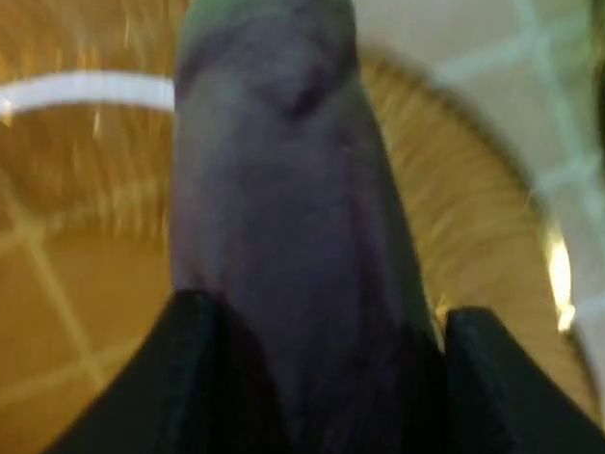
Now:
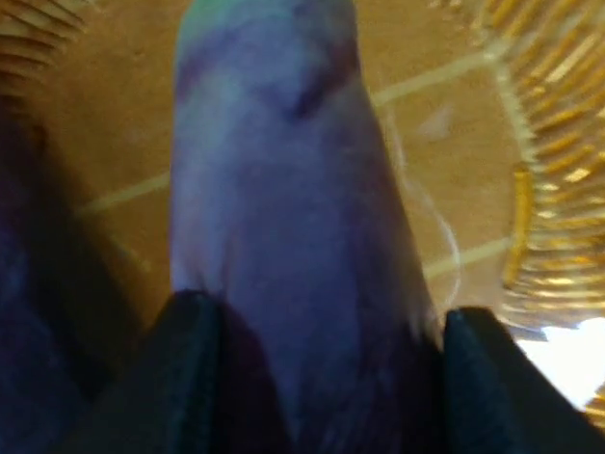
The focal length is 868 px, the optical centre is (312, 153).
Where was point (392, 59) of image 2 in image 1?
hidden
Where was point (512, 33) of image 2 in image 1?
hidden
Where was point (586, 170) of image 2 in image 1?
hidden
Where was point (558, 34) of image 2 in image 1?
hidden
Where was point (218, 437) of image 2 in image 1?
on the gripper
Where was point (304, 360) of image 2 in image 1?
moved
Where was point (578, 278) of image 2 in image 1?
out of view
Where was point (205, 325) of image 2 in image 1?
on the gripper
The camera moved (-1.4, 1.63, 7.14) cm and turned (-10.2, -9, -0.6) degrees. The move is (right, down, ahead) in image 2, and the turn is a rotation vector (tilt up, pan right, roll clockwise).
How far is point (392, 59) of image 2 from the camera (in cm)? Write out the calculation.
In image 1: hidden, so can't triangulate
Depth ~ 17.2 cm
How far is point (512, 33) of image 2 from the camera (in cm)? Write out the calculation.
In image 1: hidden, so can't triangulate
Depth ~ 16.9 cm
